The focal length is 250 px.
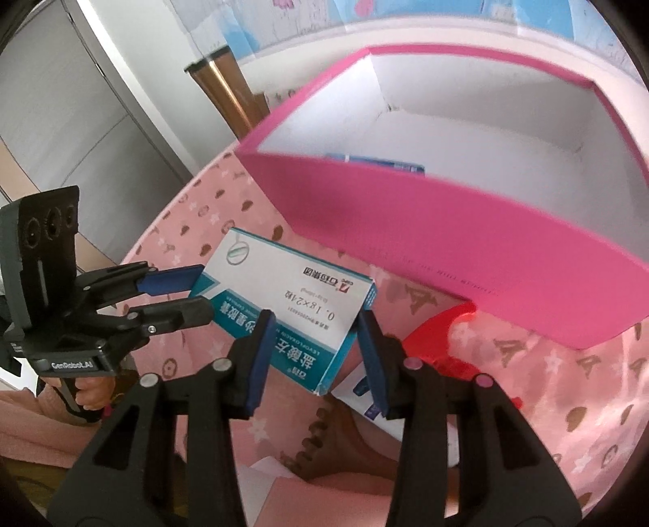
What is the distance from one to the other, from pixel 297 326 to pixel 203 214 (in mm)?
278

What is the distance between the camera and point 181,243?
0.315m

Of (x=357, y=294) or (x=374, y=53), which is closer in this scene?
(x=357, y=294)

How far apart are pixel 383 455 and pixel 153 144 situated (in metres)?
1.485

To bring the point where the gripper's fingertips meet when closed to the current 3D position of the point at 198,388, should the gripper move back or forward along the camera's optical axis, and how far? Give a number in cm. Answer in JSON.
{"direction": "back", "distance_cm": 6.5}

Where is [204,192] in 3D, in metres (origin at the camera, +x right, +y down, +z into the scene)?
(-0.181, -0.102, 0.373)

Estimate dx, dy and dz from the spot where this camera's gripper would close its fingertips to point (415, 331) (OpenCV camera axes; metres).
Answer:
(0.061, 0.011, 0.011)

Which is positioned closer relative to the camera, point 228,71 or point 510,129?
point 510,129

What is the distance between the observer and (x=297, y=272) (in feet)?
0.468

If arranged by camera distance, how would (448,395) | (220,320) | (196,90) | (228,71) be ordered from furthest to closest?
(196,90) > (228,71) > (220,320) > (448,395)

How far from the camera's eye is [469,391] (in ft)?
0.203

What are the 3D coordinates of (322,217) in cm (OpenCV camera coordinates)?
(0.5, -2.7, 17.9)

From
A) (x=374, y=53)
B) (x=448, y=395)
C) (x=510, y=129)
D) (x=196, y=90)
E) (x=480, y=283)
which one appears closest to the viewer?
(x=448, y=395)

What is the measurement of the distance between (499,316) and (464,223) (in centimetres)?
9.2

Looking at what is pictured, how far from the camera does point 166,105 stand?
34.25 inches

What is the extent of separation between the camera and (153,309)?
117 mm

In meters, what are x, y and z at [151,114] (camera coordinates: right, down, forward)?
(-0.862, -0.739, 0.954)

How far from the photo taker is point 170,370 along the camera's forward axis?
20.1 centimetres

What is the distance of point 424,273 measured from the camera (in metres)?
0.153

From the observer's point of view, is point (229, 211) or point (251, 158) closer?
point (251, 158)

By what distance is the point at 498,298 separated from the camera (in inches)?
4.61

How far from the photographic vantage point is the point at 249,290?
0.148 m

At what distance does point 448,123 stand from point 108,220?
1.508 metres

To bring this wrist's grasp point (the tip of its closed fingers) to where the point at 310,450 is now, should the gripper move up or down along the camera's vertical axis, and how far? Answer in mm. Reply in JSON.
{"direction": "down", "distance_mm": 84}

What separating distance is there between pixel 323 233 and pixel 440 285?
0.099 metres

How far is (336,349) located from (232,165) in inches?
14.69

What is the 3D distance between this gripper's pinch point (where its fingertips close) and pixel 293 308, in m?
0.015
